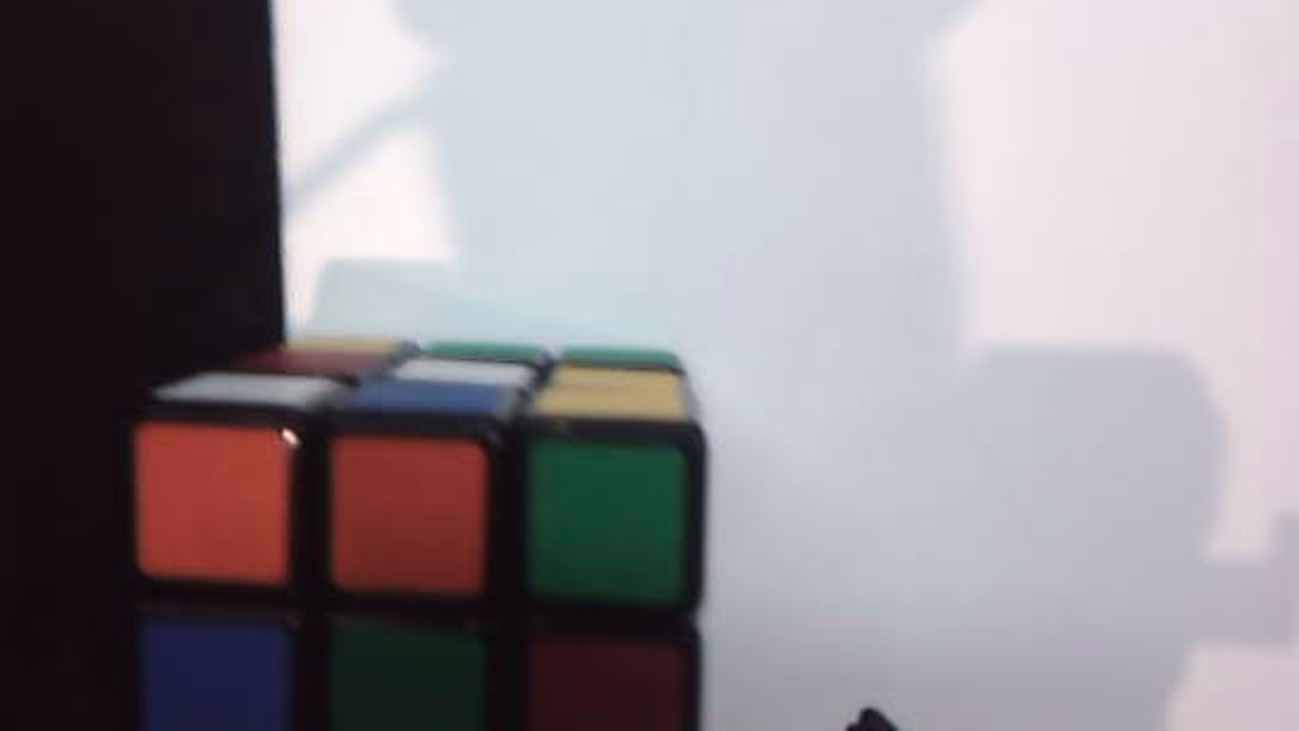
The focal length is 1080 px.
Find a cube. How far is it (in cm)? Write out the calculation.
Position in the image: (612, 701)
Edge pixels: (527, 715), (696, 720)
Apparent span = sqrt((696 - 527)**2 + (720 - 715)**2) = 169 px
Actual span ~ 1.6 cm
Depth = focal length * actual span / apparent span = 1080 * 1.6 / 169 = 10.2 cm
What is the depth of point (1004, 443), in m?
0.158
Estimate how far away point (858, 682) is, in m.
0.163
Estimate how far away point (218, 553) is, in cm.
10.5
